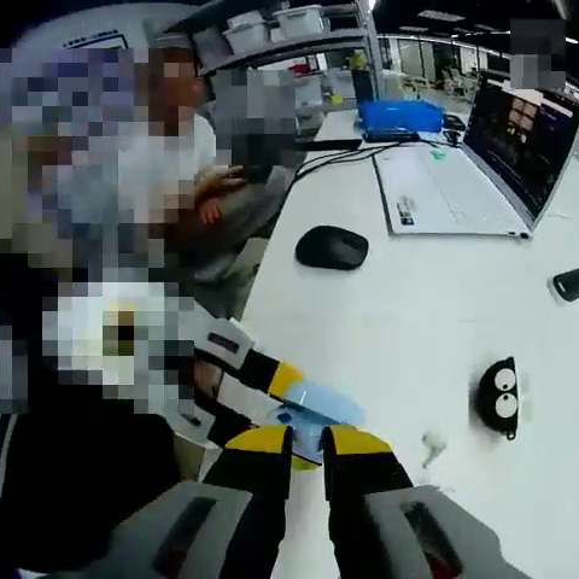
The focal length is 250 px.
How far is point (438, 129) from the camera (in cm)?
59.8
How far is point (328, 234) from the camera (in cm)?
32.7
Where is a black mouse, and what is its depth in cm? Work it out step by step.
Position in the image: (326, 246)
Edge pixels: (297, 243), (367, 251)
Span in the image = √((367 − 297)² + (251 − 243)²) = 70 px
Physical span ≈ 9.4 cm
Depth = focal length × physical span ÷ span in the image = 250 × 9.4 ÷ 70 = 33.6 cm
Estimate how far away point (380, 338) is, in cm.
26.3
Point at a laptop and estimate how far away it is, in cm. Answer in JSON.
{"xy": [492, 186], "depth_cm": 36.0}
